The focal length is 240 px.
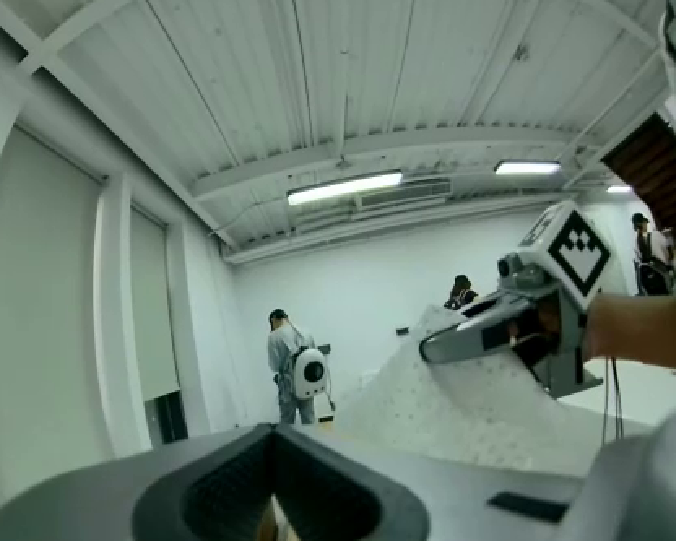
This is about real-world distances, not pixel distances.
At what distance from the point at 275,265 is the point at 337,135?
210.8 centimetres

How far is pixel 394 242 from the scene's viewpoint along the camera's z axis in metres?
3.744

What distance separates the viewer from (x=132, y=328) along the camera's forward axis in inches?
41.60

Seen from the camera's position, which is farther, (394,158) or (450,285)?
(450,285)

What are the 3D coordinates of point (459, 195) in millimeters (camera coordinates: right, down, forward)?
(1927, -1191, 3860)

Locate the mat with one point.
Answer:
(472, 415)

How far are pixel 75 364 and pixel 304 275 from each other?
292.7 cm

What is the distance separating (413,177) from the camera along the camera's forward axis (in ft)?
9.452

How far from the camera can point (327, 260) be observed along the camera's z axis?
11.780 feet

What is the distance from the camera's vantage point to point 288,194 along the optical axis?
2.335 meters

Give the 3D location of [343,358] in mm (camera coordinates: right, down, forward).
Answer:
(107, 1186, 3231)

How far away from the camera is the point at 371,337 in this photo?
3.344 meters

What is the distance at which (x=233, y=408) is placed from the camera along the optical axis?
7.058ft

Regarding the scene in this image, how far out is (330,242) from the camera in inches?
144.45

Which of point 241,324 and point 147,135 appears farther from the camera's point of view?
point 241,324

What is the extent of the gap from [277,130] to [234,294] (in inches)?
87.22

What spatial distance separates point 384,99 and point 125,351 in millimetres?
2594

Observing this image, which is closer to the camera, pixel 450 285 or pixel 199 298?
pixel 199 298
